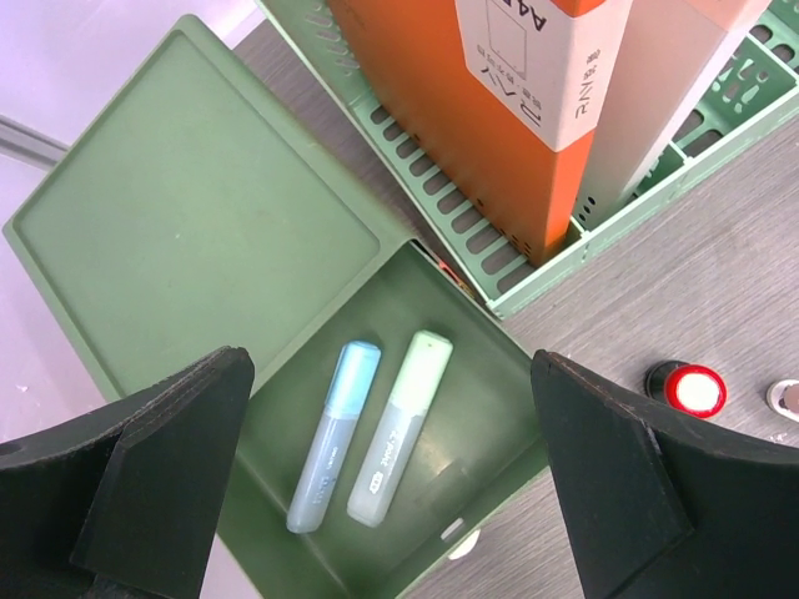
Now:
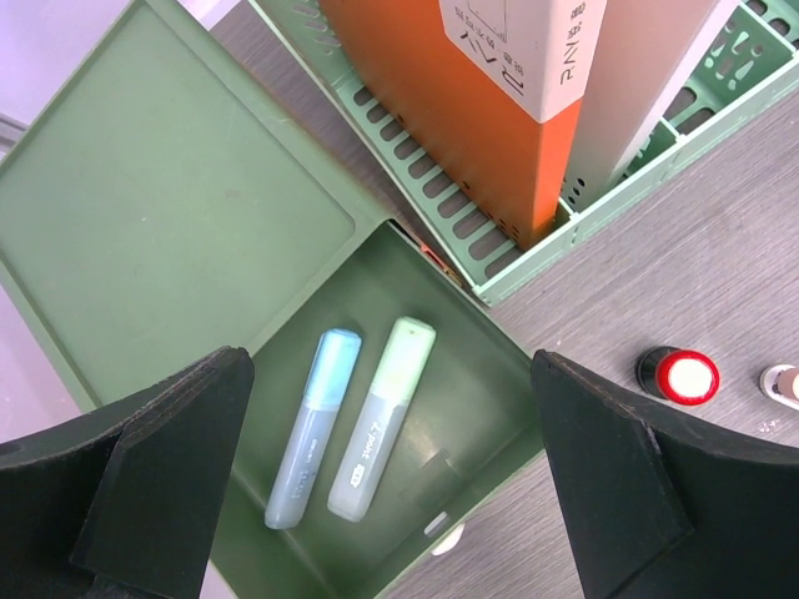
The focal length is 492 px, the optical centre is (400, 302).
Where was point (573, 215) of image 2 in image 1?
[584, 233]
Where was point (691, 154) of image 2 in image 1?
[698, 174]
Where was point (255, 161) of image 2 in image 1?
[284, 183]
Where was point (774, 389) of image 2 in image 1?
[781, 404]
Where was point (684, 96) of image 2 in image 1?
[692, 118]
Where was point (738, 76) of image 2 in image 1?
[744, 100]
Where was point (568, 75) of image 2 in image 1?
[583, 110]
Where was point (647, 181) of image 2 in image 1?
[656, 200]
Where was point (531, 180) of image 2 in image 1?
[545, 201]
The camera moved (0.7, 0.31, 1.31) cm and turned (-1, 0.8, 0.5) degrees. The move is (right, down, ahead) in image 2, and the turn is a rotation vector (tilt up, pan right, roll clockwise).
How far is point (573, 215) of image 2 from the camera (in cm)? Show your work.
In image 1: (584, 233)
Lens distortion: small
With the camera's turn undone = (584, 233) rotated by (1, -0.8, -0.5) degrees = (576, 223)
Disparity in y = 223 - 215 = 8 px, too small to triangulate
Depth by eye ~ 32.2 cm
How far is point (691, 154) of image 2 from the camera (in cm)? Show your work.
In image 1: (698, 174)
Lens distortion: small
With the camera's turn undone = (698, 174) rotated by (1, -0.8, -0.5) degrees = (689, 163)
Disparity in y = 163 - 154 = 9 px, too small to triangulate
Depth by eye ~ 34.9 cm
